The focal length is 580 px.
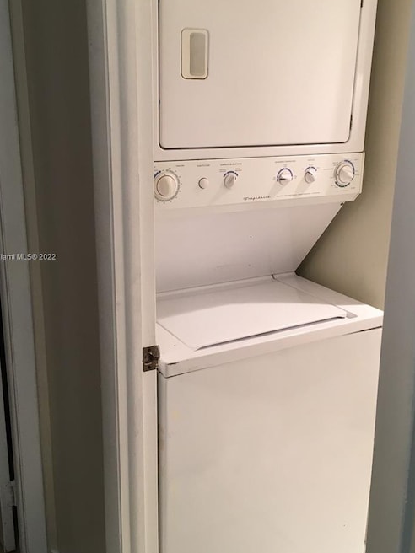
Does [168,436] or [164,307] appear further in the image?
[164,307]

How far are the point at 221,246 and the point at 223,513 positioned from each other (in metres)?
0.72

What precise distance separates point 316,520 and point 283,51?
1328mm

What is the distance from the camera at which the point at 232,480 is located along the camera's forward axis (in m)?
1.54

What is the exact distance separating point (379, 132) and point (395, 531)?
1242mm

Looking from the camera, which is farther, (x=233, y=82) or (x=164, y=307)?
(x=164, y=307)

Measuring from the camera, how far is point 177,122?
1.36m

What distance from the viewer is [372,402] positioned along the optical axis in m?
1.72

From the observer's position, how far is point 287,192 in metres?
1.56

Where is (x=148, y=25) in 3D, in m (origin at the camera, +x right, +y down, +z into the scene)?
(-0.11, -0.49, 1.13)

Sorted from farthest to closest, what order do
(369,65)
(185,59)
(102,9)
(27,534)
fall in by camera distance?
(27,534) → (369,65) → (185,59) → (102,9)

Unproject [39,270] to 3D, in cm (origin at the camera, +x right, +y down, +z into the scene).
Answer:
(-49, -2, 170)

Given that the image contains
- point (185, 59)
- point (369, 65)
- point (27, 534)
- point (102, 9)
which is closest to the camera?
point (102, 9)

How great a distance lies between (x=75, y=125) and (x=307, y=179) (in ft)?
2.11

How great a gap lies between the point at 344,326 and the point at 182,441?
531mm

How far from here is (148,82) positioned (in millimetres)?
1161

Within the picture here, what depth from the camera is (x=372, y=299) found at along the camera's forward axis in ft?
5.80

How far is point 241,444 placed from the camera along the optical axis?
1517 mm

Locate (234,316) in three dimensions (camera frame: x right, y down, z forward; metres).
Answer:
(0.07, 0.11, 1.60)

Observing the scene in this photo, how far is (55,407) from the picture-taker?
1787 millimetres

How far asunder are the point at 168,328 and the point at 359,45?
3.00 feet

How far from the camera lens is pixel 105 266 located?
1.24m
